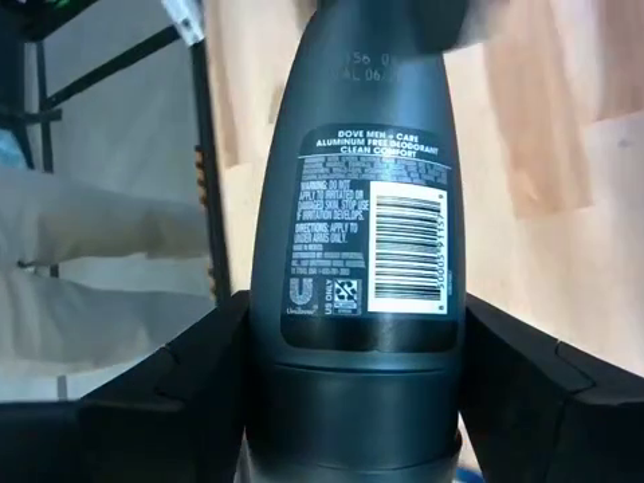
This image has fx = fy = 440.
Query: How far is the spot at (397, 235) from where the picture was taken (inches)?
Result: Depth: 3.0 in.
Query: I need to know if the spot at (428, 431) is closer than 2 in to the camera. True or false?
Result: False.
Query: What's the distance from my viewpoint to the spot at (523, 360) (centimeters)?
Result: The depth is 6.9 cm.
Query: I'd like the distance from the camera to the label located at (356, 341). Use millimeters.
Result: Roughly 72 mm.
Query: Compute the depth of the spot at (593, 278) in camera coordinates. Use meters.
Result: Somewhere near 0.253 m.
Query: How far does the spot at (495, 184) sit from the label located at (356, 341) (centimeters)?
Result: 23.9 cm or so.
